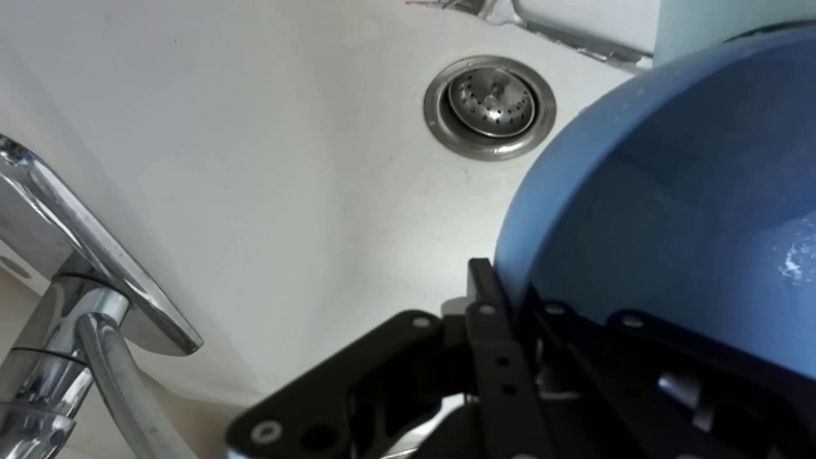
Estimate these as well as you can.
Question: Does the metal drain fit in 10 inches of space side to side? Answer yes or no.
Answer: yes

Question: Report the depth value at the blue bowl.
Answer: ~7.3 inches

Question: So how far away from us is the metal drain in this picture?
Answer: ~16.8 inches

